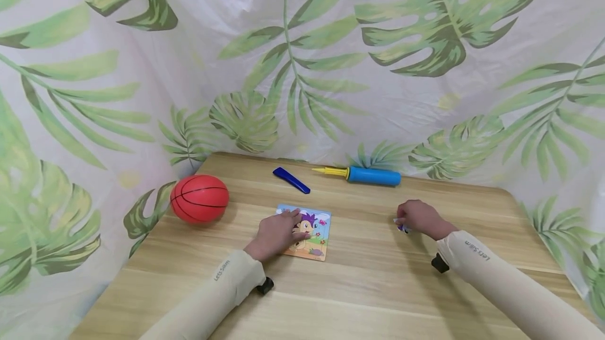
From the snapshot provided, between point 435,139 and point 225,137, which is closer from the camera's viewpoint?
point 435,139

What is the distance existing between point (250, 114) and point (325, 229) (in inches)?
15.25

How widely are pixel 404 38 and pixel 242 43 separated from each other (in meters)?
0.327

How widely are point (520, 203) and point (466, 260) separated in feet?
1.528

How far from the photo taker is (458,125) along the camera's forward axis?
1.998ft

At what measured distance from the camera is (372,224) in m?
0.618

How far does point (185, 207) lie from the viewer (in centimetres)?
50.8

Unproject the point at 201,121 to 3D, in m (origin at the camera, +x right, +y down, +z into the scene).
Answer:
(-0.335, -0.162, 0.687)

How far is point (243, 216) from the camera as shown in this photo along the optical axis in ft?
1.966

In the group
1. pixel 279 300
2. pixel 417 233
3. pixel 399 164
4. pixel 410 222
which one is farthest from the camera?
pixel 399 164

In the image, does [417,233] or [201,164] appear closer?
[417,233]

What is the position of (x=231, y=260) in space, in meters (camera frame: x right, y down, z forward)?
(-0.150, 0.184, 0.423)

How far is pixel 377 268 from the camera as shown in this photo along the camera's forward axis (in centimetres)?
52.3

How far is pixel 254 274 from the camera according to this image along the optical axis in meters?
0.421

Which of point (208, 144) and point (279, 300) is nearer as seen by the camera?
point (279, 300)

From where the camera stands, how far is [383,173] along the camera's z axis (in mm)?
711

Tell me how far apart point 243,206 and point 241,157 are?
0.738ft

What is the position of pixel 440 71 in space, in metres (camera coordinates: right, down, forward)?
(0.276, -0.238, 0.497)

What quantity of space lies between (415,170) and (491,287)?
0.430m

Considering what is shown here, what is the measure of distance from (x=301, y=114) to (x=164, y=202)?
17.26 inches

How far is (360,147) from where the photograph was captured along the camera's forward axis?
2.283ft

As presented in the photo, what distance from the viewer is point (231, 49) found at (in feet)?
1.514

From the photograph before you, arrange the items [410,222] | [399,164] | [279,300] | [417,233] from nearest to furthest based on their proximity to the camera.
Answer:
1. [279,300]
2. [410,222]
3. [417,233]
4. [399,164]
